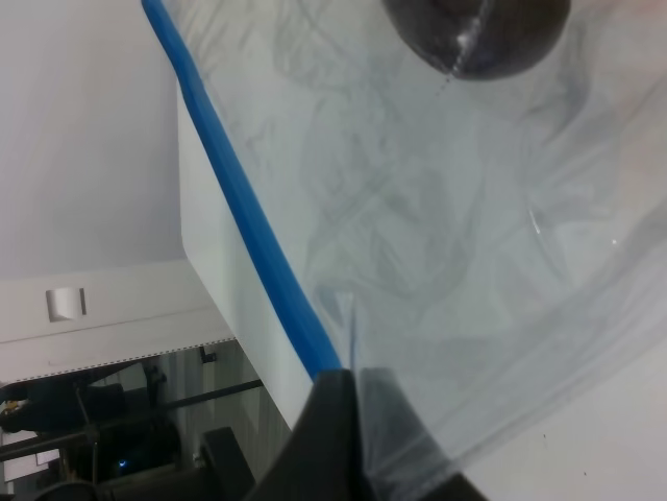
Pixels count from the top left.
- How far does the point at (453, 212) lie from the point of view of this shot? (in inches) A rough figure will do. Tell me briefly.
- Maybe 12 inches.
- Give me the depth of the point at (67, 211). (in inches) A rough figure will do. Tell me briefly.
- Roughly 30 inches from the viewpoint.
- Estimate the camera's range to the point at (109, 86). (in inches) A rough figure will do. Tell me briefly.
- It's roughly 27 inches from the lens.
